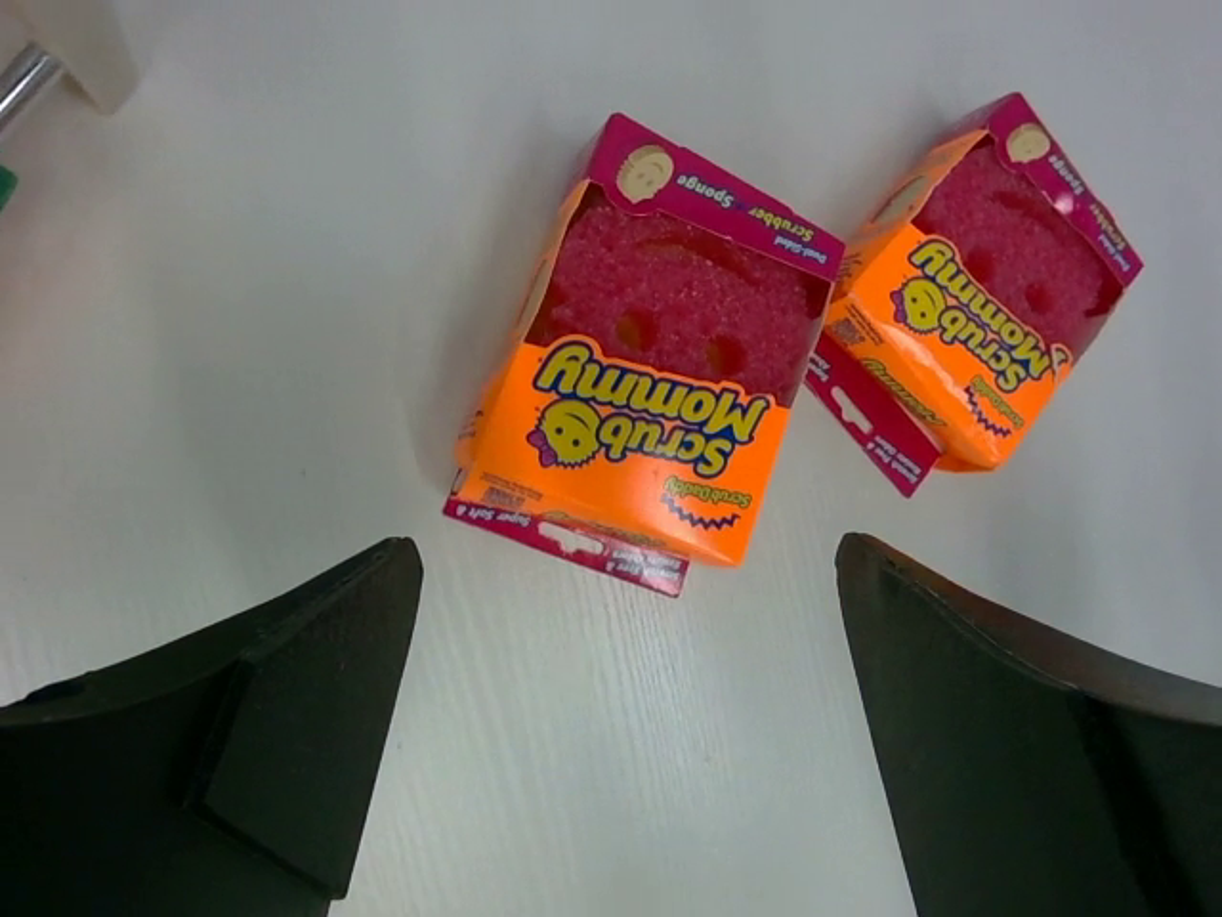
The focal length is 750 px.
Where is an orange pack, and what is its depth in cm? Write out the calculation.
Location: (990, 266)
Edges: (892, 195), (1069, 372)
Apparent size = √((1069 − 892)² + (372 − 195)²) = 250 px
Real size ≈ 10.9 cm
Distance from the camera = focal length × real size / apparent size = 750 × 10.9 / 250 = 32.7 cm
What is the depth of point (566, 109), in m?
0.292
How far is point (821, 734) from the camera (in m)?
0.326
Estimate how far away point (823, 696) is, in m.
0.326
